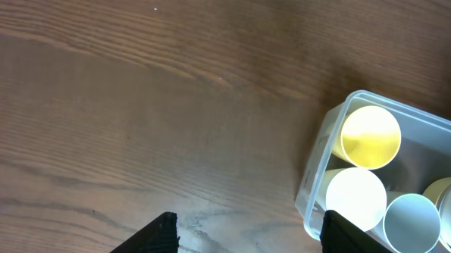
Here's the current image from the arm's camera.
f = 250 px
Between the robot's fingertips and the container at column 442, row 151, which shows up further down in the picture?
the robot's fingertips
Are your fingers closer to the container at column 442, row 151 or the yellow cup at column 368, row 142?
yellow cup
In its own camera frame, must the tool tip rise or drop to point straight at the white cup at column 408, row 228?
down
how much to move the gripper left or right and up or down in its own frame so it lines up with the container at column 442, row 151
right by 31.4 cm; down by 12.0 cm
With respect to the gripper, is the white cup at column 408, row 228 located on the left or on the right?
right
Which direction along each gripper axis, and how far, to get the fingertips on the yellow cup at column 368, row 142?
right by 16.4 cm; down by 7.8 cm; forward by 21.7 cm
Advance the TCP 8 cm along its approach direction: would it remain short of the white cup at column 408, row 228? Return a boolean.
true
